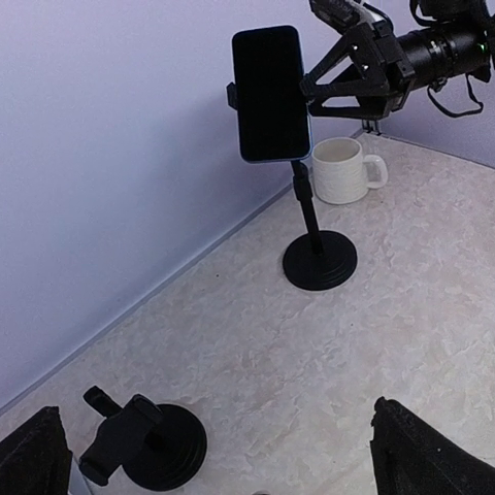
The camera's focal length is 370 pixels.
To come at the phone from its side facing away from the gripper, should you approach it from its left or right, in the camera's view? -> right
Were the phone dragged directly toward the gripper, would it drift right or left in this view? -> left
